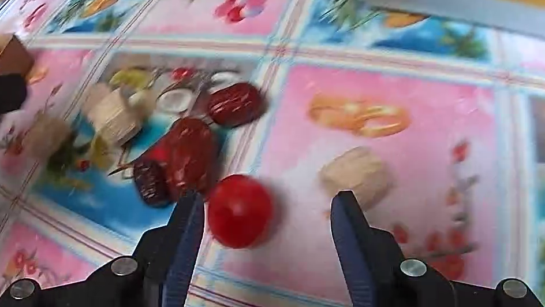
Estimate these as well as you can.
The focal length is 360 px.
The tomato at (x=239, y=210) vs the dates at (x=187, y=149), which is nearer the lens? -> the tomato
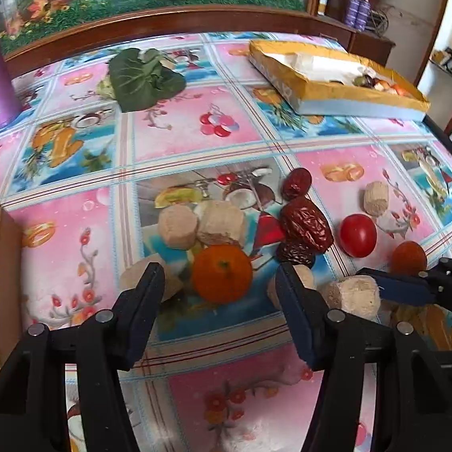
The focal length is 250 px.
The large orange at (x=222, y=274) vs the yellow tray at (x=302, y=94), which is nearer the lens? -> the large orange
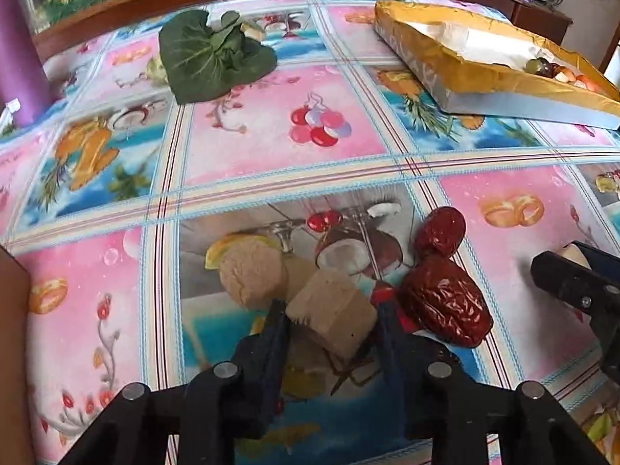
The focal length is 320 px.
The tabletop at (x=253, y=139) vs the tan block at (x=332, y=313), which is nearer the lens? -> the tan block
